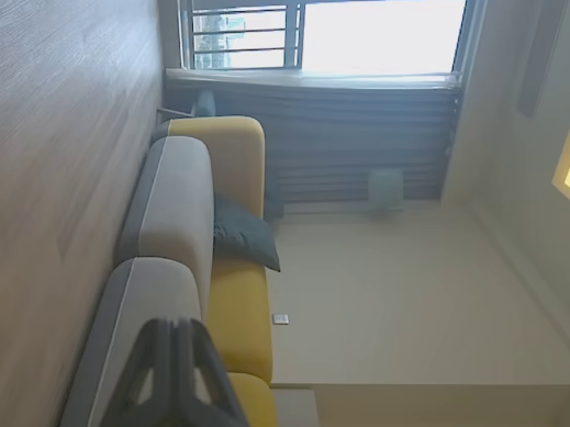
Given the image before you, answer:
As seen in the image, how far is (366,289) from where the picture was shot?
337.7cm

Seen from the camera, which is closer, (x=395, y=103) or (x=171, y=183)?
(x=171, y=183)

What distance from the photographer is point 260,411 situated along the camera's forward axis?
6.721 ft

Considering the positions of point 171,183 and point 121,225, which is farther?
point 171,183

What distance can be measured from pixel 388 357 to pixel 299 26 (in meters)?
2.473

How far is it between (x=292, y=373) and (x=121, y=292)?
1.229 meters

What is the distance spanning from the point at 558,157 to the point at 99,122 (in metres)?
2.989

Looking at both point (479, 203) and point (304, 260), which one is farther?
point (479, 203)

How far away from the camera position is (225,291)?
2.610 m

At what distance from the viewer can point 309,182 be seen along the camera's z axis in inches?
164.64

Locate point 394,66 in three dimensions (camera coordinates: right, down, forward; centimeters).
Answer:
(80.4, -111.3, 441.9)

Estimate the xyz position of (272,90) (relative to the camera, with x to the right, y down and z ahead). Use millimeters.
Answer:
(-103, -848, 3854)

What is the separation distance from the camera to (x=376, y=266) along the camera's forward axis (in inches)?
142.24

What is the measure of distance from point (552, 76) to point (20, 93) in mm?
3601

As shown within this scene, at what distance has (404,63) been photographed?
4452 mm

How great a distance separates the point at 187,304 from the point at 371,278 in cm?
194.6

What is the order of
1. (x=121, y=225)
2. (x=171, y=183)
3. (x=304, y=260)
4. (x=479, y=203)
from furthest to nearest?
1. (x=479, y=203)
2. (x=304, y=260)
3. (x=171, y=183)
4. (x=121, y=225)

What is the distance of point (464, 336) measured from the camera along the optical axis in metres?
3.108

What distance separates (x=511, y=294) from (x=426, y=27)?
2.092 metres

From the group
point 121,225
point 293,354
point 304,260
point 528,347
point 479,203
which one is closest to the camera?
point 121,225

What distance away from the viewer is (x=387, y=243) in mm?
3881

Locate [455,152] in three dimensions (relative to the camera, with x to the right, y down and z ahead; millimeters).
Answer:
(1228, -444, 4307)

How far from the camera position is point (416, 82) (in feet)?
13.396
